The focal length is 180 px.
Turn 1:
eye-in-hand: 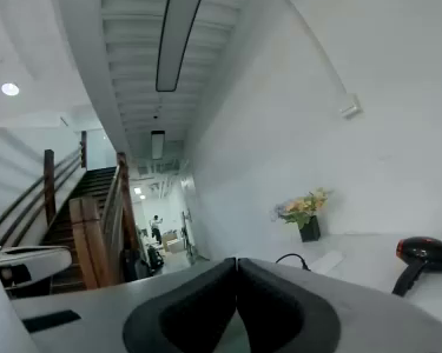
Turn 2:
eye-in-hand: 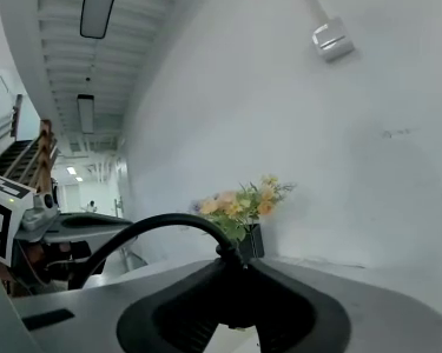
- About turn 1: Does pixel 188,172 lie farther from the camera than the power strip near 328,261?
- Yep
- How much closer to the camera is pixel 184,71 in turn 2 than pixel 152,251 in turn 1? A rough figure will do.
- 2.8m
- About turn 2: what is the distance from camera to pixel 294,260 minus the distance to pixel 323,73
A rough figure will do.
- 0.1m
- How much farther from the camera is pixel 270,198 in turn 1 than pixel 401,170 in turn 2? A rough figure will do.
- 1.1m
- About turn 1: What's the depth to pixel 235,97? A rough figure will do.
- 1.6m
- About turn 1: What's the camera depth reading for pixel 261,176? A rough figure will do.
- 1.4m
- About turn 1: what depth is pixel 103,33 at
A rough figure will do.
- 1.2m
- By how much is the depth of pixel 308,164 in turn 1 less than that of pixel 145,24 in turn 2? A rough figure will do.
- 0.4m
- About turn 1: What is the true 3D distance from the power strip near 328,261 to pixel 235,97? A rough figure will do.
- 1.5m
